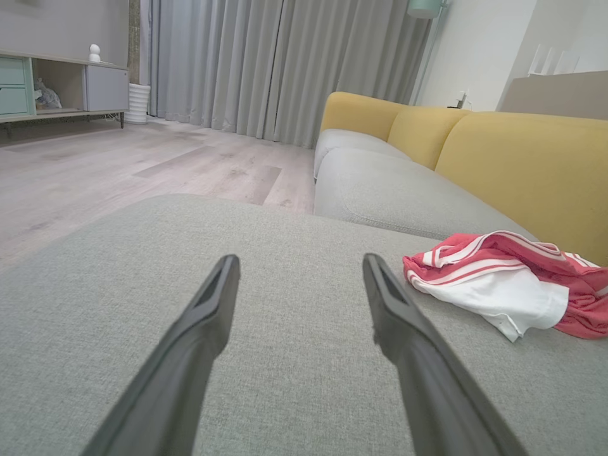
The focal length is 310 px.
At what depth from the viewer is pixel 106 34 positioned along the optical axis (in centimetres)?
274.0

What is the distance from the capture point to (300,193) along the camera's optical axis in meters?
1.965

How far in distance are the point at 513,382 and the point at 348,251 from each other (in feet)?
0.710

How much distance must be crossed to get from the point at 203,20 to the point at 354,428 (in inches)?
161.54

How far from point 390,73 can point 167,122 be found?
8.371ft

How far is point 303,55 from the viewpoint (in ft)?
11.320

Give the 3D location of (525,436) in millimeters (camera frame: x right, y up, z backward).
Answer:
(156, -147, -204)

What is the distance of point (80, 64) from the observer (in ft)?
6.927

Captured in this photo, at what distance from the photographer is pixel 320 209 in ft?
3.523

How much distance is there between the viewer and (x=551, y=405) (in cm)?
22.9

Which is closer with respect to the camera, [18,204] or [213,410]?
[213,410]

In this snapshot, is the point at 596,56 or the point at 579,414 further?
the point at 596,56

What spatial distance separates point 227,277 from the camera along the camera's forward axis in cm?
9.1

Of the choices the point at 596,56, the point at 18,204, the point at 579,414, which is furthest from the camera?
the point at 596,56

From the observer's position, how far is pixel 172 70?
3.527 m

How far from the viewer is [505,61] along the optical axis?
1.788 m

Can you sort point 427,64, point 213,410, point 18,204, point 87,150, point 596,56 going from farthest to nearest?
point 427,64 → point 87,150 → point 596,56 → point 18,204 → point 213,410

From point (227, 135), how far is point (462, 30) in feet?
7.920

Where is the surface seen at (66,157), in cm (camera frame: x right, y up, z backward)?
(-134.2, 40.1, -171.8)

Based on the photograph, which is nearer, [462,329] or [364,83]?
[462,329]

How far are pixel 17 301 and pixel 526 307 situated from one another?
0.453 meters

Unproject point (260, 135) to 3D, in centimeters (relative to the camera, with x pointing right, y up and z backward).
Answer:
(-51.8, 110.7, -375.9)

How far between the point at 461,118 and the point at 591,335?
5.203 ft
